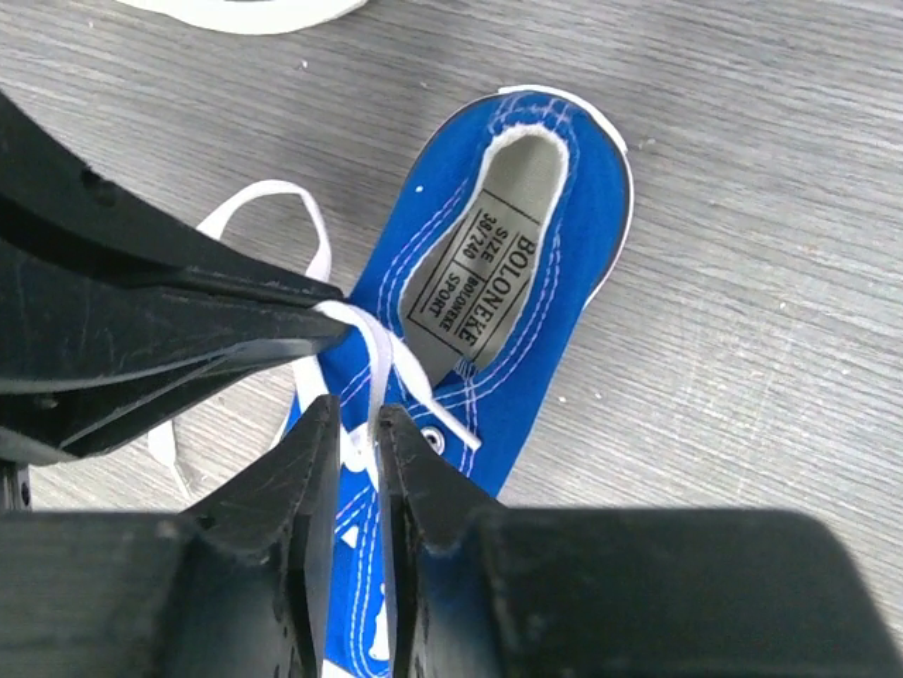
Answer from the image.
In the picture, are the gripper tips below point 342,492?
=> No.
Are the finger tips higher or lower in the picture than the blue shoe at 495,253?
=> The finger tips are lower in the picture.
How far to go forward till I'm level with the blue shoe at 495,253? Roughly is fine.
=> Still 0.04 meters.
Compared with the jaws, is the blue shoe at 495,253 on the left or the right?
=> Should be right.
